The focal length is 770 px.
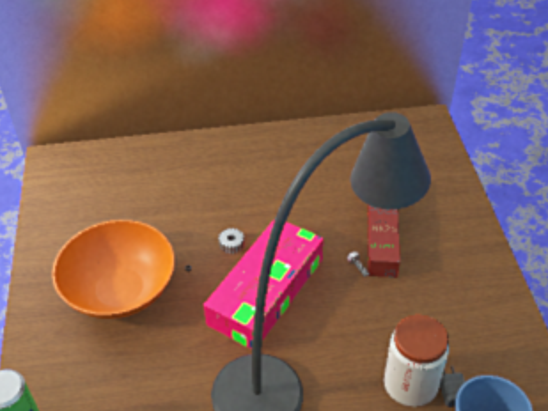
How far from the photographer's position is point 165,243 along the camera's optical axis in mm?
1171

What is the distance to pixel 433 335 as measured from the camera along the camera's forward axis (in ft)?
3.190

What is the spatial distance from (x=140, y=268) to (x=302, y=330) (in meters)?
0.276

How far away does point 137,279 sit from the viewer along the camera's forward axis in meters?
1.187

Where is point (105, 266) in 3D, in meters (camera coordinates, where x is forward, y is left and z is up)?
(1.203, 0.267, -0.098)

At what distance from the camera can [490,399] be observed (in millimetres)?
999

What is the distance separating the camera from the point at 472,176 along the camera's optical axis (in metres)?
1.340

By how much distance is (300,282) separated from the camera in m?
1.161

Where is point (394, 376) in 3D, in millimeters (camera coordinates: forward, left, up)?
(1005, -157, -225)

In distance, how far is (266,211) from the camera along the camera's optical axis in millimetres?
1288

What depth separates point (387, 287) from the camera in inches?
46.26

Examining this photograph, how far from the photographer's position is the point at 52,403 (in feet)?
3.424

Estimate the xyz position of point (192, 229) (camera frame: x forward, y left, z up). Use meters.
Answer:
(1.263, 0.135, -0.041)
